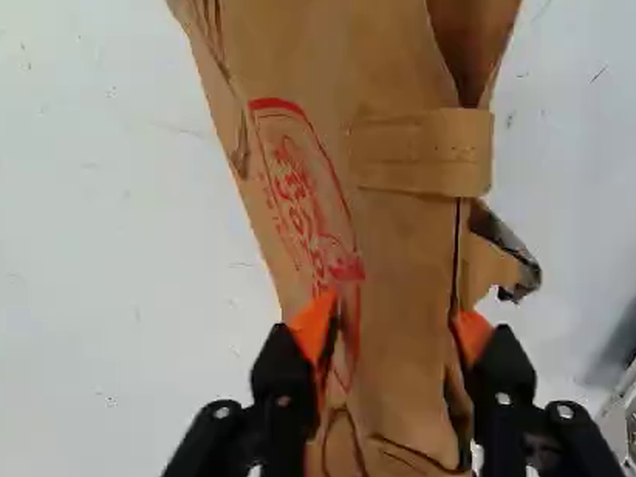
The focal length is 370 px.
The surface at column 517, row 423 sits 0.104 m from the camera.
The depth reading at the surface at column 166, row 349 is 0.483 m.
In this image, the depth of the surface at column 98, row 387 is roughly 0.515 m.
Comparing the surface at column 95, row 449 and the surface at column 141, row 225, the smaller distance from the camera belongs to the surface at column 141, row 225.
